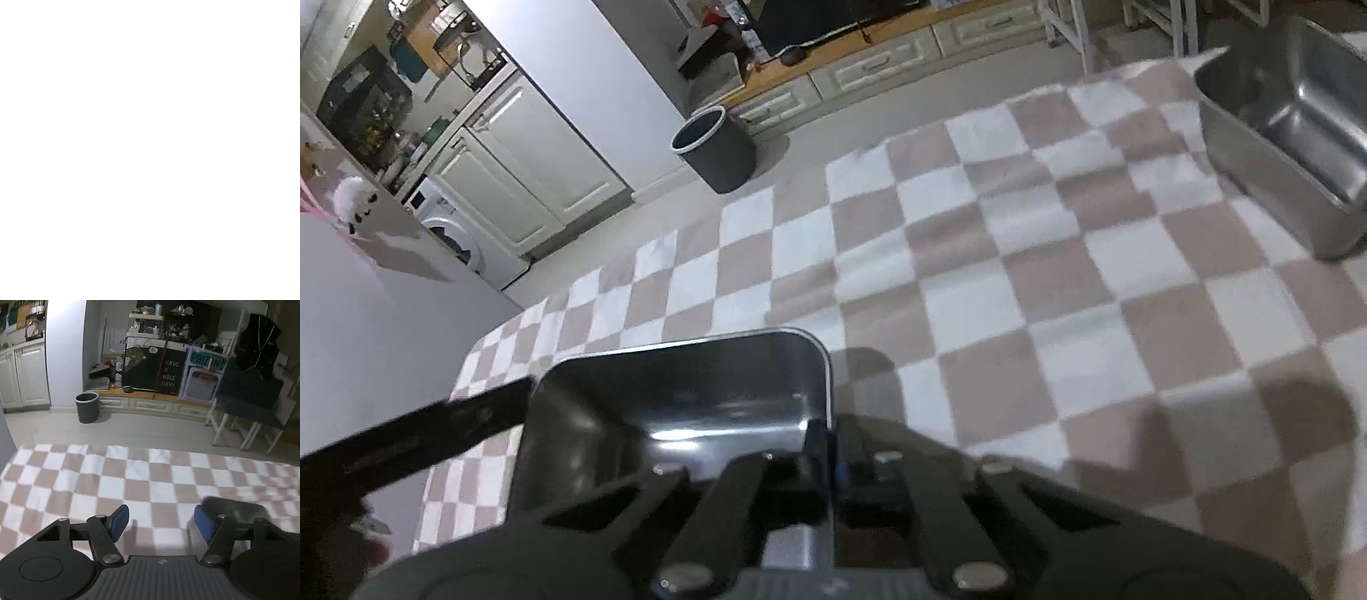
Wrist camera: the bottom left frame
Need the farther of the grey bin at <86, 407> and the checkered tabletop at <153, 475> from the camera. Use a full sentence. From the camera's viewpoint, the farther of the grey bin at <86, 407> and the checkered tabletop at <153, 475> is the grey bin.
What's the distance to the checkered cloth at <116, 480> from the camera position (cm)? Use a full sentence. The distance from the camera to the checkered cloth at <116, 480> is 26.2 centimetres.
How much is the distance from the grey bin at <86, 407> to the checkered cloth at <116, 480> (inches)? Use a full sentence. The segment joining the grey bin at <86, 407> and the checkered cloth at <116, 480> has a length of 60.1 inches.
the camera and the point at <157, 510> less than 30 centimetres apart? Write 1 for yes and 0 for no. 1
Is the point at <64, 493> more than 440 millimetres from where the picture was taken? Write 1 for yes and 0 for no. 0
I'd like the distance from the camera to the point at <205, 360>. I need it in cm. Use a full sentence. The camera sees the point at <205, 360> at a depth of 151.0 centimetres.
